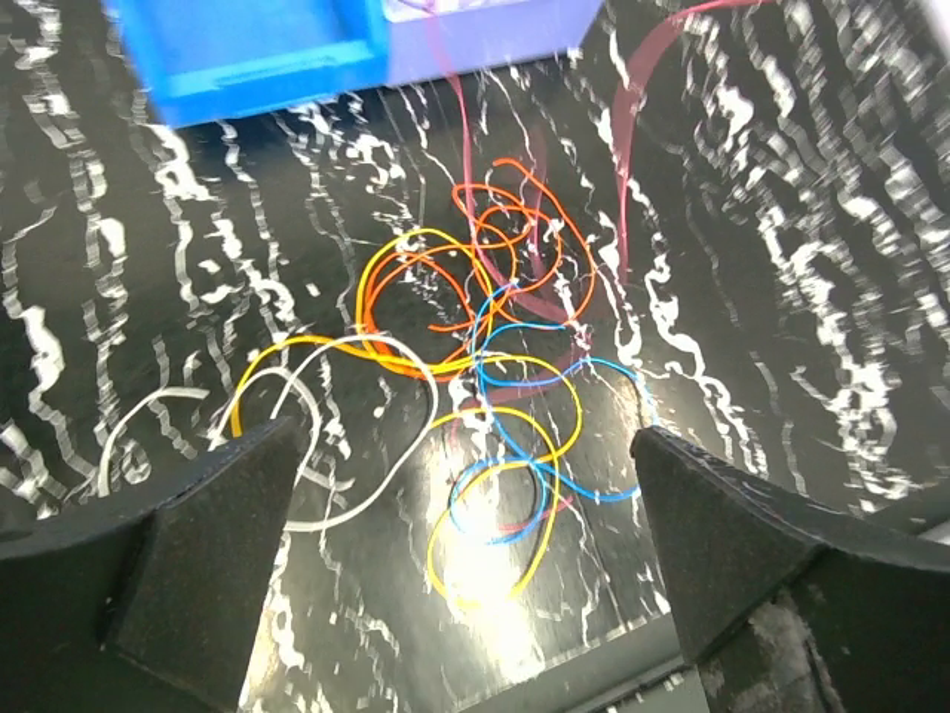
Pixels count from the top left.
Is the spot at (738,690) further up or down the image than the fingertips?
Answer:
down
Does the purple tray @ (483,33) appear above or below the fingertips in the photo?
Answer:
above
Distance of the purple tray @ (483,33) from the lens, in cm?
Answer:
40.9
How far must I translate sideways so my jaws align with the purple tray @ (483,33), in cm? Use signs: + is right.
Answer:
0.4
